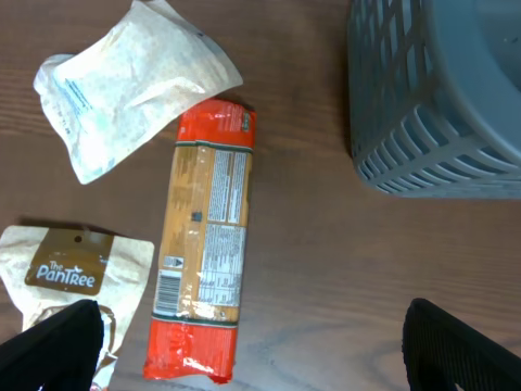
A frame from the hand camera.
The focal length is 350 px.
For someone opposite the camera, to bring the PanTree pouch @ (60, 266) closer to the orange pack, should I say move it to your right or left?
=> left
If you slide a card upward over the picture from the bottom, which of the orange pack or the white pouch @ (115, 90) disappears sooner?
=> the orange pack
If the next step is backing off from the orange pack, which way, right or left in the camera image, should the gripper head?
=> right
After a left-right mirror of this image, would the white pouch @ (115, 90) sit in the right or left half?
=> right
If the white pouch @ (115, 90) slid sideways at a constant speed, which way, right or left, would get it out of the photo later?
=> right
